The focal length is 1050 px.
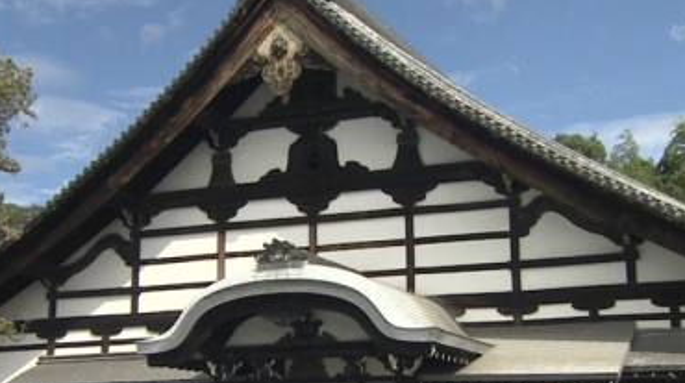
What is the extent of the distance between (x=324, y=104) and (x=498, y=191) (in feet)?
13.5

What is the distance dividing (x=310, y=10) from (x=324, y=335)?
6276 mm

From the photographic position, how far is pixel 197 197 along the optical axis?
21.9 metres

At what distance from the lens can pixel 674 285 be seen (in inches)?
705

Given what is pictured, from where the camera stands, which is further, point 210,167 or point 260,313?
point 210,167

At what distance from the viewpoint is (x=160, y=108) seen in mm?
20771

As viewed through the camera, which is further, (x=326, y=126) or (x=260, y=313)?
(x=326, y=126)

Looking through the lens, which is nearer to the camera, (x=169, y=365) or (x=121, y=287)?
(x=169, y=365)

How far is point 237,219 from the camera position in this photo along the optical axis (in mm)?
21524

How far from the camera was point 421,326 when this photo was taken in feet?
52.7

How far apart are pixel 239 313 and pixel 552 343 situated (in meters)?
5.28

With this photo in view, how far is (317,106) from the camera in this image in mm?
21381

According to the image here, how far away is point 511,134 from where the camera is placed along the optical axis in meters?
18.2

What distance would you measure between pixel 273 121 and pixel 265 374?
19.1 ft

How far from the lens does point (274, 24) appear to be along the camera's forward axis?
66.5 ft

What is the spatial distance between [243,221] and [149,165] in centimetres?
232

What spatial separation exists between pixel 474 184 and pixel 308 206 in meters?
3.40

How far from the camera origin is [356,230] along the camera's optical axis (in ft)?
67.3

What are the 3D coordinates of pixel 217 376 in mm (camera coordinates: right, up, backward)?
(-2192, -3245, -18369)

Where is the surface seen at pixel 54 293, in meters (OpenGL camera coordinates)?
(-6.20, -2.19, -22.53)

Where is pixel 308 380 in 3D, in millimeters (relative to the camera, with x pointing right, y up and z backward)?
(-593, -3263, -18142)
